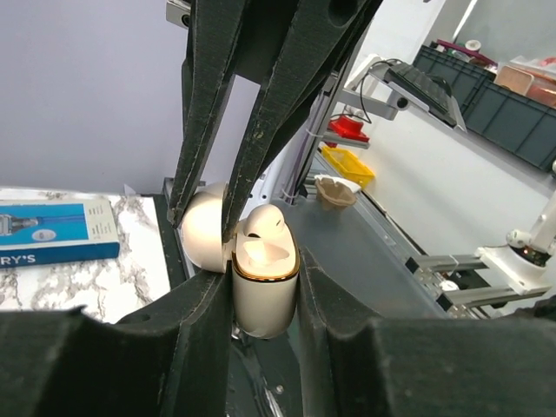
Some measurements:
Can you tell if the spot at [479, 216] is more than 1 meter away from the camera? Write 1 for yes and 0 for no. 1
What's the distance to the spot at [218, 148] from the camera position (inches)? 29.5 inches
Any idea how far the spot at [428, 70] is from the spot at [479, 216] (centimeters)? 109.9 centimeters
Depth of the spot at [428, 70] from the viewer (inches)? 95.1 inches
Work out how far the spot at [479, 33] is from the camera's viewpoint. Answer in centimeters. 229.5 centimeters
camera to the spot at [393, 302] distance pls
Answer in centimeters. 67.1 centimeters
